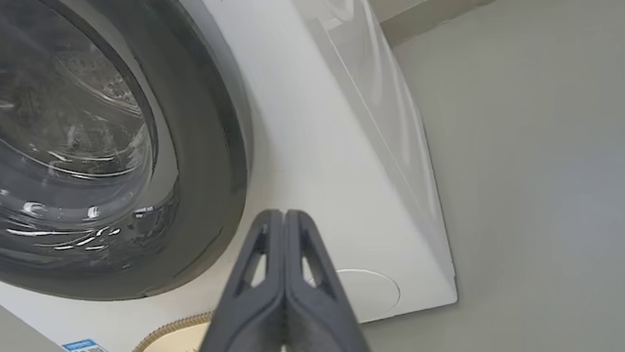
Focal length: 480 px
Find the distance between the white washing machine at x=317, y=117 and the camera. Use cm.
40.4 cm
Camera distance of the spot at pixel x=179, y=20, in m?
0.314 m
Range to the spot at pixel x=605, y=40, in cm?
78.2 cm
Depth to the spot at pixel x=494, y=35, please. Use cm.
94.7 cm
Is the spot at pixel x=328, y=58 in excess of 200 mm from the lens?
yes
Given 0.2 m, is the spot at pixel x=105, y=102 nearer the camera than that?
no
